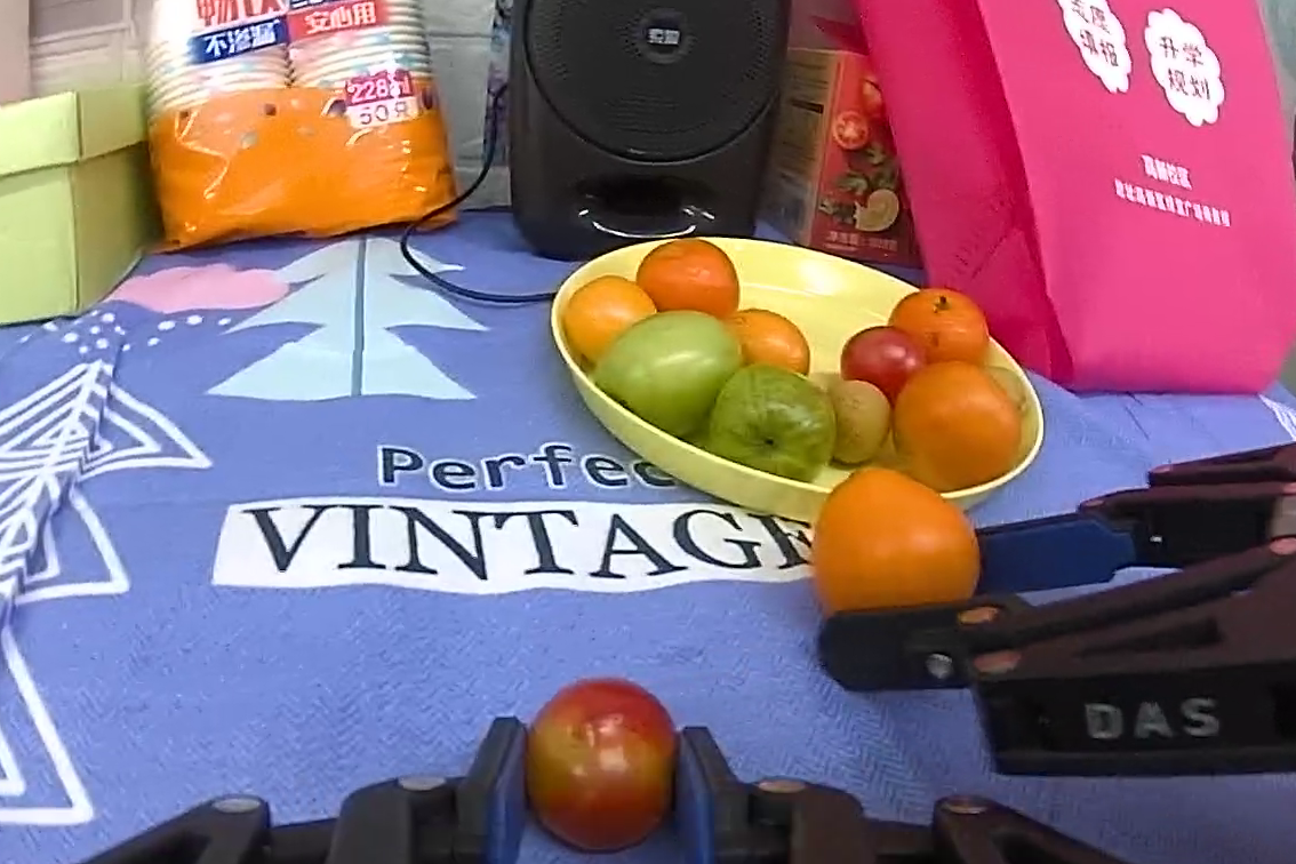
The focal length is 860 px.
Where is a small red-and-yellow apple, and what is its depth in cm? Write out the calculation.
Location: (601, 764)
Endpoints: (601, 678), (601, 852)
Apparent size = 852 - 678 = 174 px
Actual size ≈ 3.0 cm
Depth = focal length × actual size / apparent size = 860 × 3.0 / 174 = 14.8 cm
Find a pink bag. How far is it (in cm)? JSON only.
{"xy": [1081, 73], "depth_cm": 31.6}
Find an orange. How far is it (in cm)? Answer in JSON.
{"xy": [895, 541], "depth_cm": 19.1}
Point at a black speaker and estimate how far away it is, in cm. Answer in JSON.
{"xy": [645, 21], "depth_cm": 32.4}
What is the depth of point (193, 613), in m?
0.18
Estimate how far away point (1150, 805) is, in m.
0.17
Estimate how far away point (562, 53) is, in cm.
32.8
